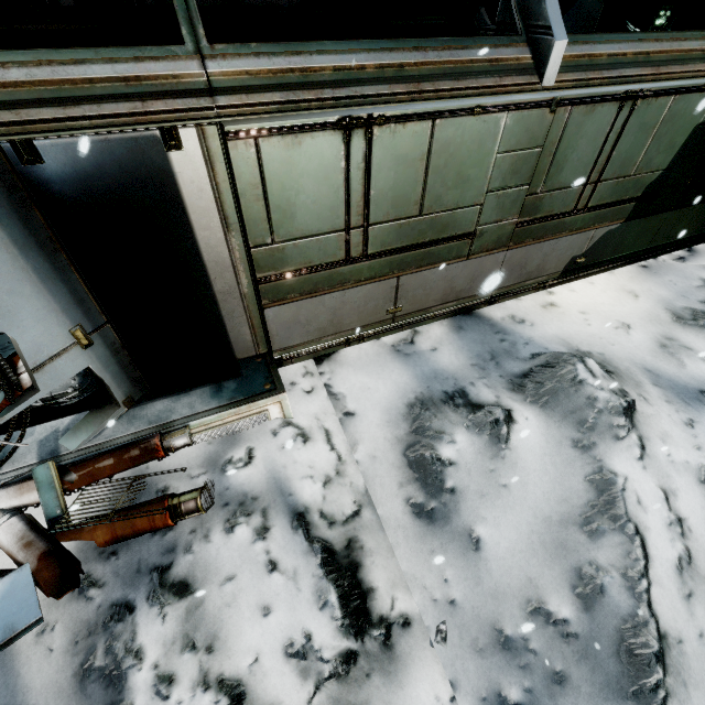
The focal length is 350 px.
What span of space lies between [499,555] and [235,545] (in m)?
2.57

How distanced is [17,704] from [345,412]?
3.64 meters

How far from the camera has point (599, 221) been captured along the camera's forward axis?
561 centimetres

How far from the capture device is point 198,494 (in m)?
3.40

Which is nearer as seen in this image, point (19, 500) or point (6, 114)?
point (6, 114)

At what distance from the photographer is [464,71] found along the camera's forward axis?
12.3ft

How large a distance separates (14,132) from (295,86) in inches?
87.3

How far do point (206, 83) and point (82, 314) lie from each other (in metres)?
2.36

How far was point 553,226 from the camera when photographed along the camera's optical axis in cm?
524

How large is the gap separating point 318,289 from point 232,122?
1871 millimetres

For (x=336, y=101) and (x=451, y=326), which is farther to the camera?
(x=451, y=326)

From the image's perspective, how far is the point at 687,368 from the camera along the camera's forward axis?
4.98m

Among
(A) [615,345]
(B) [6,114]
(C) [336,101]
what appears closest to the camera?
(B) [6,114]

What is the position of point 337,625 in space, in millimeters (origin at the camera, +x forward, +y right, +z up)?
(2768, -117, -2141)

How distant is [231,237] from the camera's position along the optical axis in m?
3.62

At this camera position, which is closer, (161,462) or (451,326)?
(161,462)

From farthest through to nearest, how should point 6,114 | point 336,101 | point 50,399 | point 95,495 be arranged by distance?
1. point 50,399
2. point 95,495
3. point 336,101
4. point 6,114

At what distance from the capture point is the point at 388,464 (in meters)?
4.20

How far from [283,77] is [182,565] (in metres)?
4.42

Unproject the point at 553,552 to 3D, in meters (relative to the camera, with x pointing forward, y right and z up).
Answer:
(3.46, 1.98, -1.97)

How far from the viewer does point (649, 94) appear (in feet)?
14.2

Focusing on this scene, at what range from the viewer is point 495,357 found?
5090 mm

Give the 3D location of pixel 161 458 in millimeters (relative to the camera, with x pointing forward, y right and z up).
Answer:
(3975, -2155, -1199)
